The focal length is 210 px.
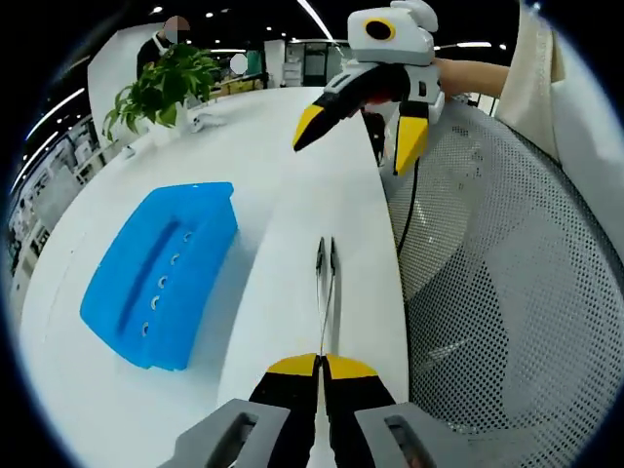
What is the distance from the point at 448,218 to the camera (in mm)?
181

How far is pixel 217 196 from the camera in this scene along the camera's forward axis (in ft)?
0.57

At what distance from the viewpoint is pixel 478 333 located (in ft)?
0.38

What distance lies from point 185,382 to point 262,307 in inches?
3.59

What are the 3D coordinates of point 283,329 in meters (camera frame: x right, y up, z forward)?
(-0.029, -0.055, 0.143)

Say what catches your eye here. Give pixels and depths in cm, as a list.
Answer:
- container [162,274]: 16.0 cm

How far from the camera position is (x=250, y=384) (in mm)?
115

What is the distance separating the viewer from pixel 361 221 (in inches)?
8.50

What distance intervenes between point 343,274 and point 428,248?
0.317 feet

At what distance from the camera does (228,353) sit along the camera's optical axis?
0.417 ft

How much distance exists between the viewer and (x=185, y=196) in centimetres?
17.7

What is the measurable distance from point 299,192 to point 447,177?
0.585ft

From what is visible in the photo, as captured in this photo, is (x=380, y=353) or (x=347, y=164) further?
(x=347, y=164)

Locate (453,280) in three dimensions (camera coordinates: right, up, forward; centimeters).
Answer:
(11.7, -2.3, 15.7)

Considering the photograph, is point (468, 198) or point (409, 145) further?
point (468, 198)

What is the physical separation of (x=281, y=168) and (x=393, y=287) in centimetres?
23.2

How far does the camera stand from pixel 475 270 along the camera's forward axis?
140 millimetres

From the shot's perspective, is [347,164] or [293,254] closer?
[293,254]
